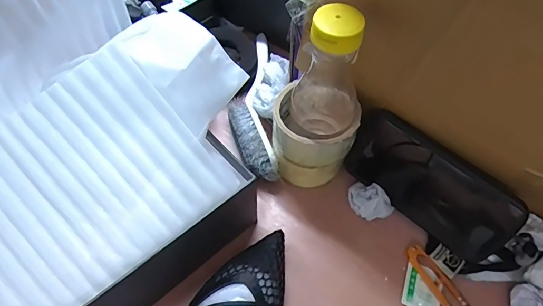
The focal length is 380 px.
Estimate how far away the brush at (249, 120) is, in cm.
47.2
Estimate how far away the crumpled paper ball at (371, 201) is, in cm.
40.2
